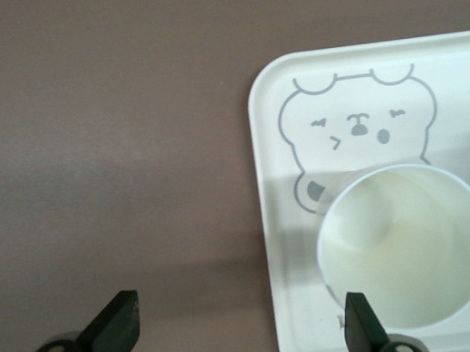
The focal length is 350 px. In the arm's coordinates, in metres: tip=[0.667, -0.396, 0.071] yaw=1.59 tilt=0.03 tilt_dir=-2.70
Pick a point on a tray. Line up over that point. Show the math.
Tray: at (456, 102)
Going straight down, the gripper lands at: (250, 261)
Offset right in the picture ≈ 0.138 m
Offset up in the picture ≈ 0.105 m
Picture right, in the arm's axes = (cos(yaw), sin(yaw)) = (cos(1.59), sin(1.59)) = (-0.019, 1.000)
Picture up, in the arm's axes = (-sin(yaw), cos(yaw)) = (-1.000, -0.019)
Move = offset right * picture right + offset up * picture up = 0.138 * (-0.019, 1.000) + 0.105 * (-1.000, -0.019) = (-0.108, 0.136) m
Goal = tip + move = (0.667, -0.396) + (-0.108, 0.136) = (0.559, -0.260) m
Length of the move = sqrt((-0.108)^2 + 0.136^2) = 0.174 m
Already lined up (within 0.02 m)? 0.174 >= 0.02, so no
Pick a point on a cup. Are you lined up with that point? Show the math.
Cup: at (407, 235)
Going straight down, the gripper lands at: (250, 261)
Offset right in the picture ≈ 0.106 m
Offset up in the picture ≈ 0.017 m
Picture right, in the arm's axes = (cos(yaw), sin(yaw)) = (cos(1.59), sin(1.59)) = (-0.019, 1.000)
Picture up, in the arm's axes = (-sin(yaw), cos(yaw)) = (-1.000, -0.019)
Move = offset right * picture right + offset up * picture up = 0.106 * (-0.019, 1.000) + 0.017 * (-1.000, -0.019) = (-0.019, 0.106) m
Goal = tip + move = (0.667, -0.396) + (-0.019, 0.106) = (0.648, -0.290) m
Length of the move = sqrt((-0.019)^2 + 0.106^2) = 0.108 m
Lined up (within 0.02 m)? 0.108 >= 0.02, so no
